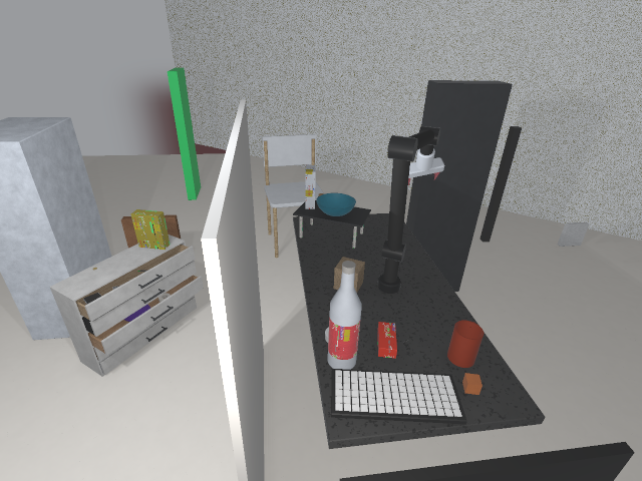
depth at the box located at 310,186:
1.50 m.
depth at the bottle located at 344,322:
0.88 m.
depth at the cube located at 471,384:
0.89 m.
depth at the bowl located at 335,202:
1.56 m.
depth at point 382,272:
1.35 m.
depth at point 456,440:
1.68 m.
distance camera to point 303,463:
1.57 m.
